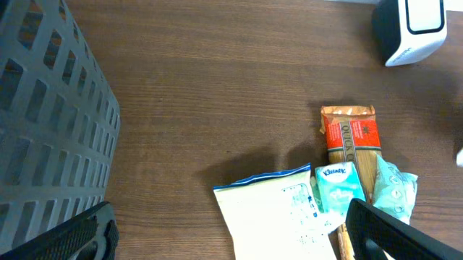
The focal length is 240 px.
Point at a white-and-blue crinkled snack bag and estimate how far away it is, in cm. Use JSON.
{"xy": [396, 186], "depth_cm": 31.2}
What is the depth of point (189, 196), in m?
0.344
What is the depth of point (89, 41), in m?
0.391
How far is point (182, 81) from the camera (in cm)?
39.1
